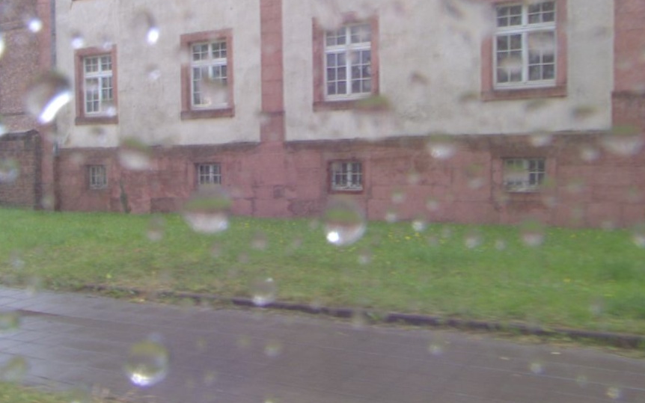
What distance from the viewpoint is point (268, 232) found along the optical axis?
38.3 feet

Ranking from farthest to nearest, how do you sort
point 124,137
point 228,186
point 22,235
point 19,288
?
point 124,137 → point 228,186 → point 22,235 → point 19,288

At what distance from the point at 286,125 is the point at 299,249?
303 inches

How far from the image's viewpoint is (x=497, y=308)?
6.20m

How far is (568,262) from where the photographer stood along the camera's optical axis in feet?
26.7

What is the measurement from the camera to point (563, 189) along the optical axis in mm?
14083

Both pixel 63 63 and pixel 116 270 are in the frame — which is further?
pixel 63 63

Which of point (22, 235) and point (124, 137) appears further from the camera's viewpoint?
point (124, 137)

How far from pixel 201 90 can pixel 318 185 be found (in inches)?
157

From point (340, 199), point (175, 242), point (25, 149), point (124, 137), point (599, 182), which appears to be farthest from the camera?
point (25, 149)

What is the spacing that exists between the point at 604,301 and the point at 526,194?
8.30 m

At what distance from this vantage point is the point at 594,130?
13.8 meters

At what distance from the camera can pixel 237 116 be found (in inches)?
686

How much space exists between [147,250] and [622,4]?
941cm

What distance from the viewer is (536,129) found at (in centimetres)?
1429

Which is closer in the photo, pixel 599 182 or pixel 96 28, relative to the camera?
pixel 599 182

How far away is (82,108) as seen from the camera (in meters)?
19.8

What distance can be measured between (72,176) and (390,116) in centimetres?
956

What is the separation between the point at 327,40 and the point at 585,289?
1066cm

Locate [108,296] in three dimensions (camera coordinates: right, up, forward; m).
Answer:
(-2.25, -0.96, 7.58)

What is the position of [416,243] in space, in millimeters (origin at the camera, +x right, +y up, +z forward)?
(1227, -527, 9913)

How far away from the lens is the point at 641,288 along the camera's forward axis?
6748mm

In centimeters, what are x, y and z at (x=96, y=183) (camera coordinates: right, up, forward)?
(-624, 48, 1986)
